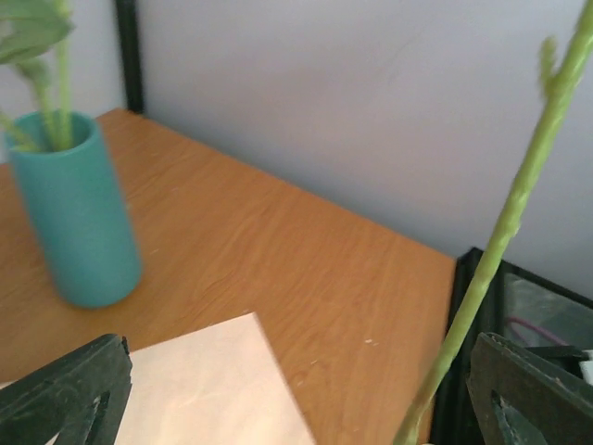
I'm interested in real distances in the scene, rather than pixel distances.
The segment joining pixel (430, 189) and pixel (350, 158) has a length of 14 centimetres.
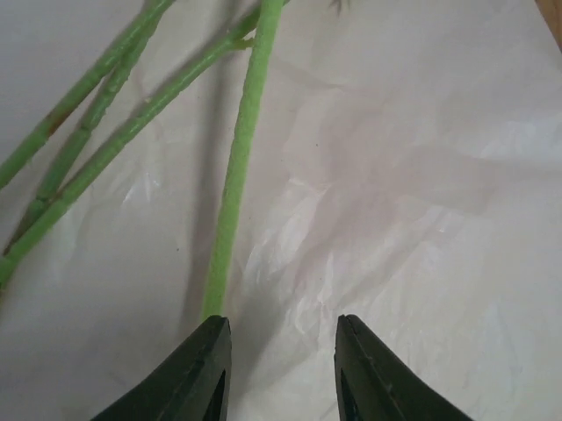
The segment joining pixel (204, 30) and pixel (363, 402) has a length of 14 centimetres.
